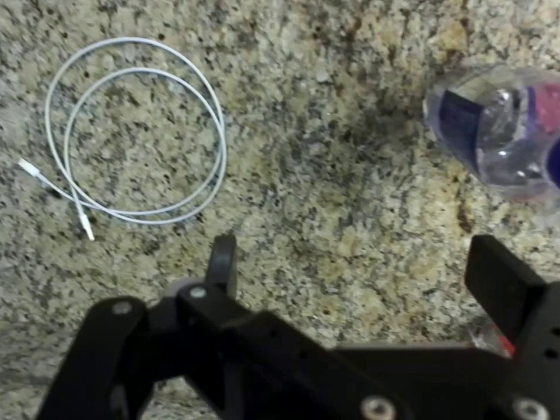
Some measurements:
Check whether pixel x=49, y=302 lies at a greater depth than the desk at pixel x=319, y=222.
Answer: Yes
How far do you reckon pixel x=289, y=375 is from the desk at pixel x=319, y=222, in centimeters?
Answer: 31.8 cm
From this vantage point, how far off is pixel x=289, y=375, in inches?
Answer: 3.1 in
